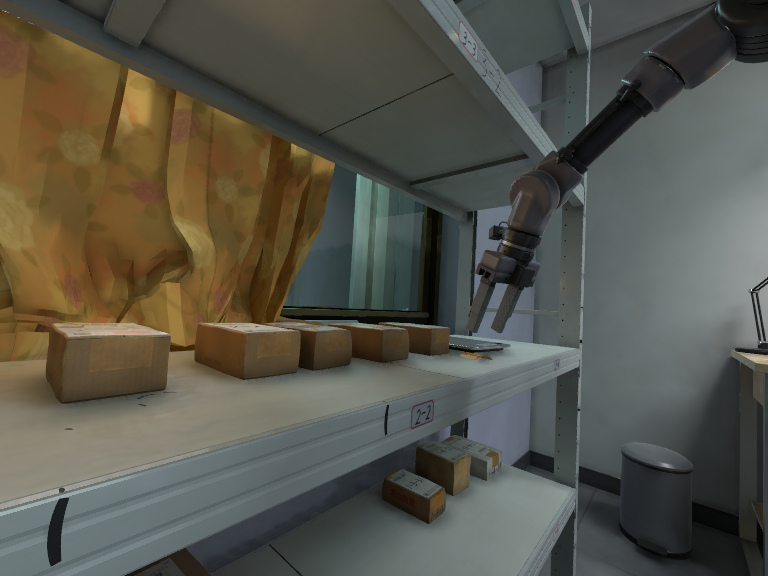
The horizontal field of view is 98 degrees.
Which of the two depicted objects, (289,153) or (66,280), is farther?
(289,153)

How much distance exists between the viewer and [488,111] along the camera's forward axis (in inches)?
22.60

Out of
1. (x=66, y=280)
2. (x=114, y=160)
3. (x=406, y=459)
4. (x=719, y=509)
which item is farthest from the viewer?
(x=719, y=509)

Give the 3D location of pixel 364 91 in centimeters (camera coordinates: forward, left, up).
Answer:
(59.3, 3.4, 34.6)

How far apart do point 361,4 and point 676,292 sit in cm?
205.8

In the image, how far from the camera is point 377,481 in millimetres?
1056

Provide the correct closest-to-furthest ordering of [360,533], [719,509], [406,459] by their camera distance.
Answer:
[360,533] → [406,459] → [719,509]

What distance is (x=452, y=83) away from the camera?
1.832 feet

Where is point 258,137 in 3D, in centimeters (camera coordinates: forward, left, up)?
(72.0, 26.8, 32.2)

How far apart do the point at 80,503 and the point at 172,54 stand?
62.3 centimetres

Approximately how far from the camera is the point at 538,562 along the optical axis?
2.380 feet

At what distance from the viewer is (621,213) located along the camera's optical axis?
1917 mm

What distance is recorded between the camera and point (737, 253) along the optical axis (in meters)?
1.60

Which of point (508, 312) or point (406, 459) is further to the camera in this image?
point (406, 459)

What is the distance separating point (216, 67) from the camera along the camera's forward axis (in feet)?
1.81

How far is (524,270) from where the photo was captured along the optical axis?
1.912ft

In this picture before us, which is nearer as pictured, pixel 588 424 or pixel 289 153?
pixel 289 153

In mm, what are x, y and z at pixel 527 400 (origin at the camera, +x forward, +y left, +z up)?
(2114, -900, -706)

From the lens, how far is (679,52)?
0.42 metres

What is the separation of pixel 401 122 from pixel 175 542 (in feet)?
2.32

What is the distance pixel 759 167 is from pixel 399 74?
2030mm

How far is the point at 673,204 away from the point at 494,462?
1.70 meters

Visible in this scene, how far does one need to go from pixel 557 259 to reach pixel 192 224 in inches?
81.84
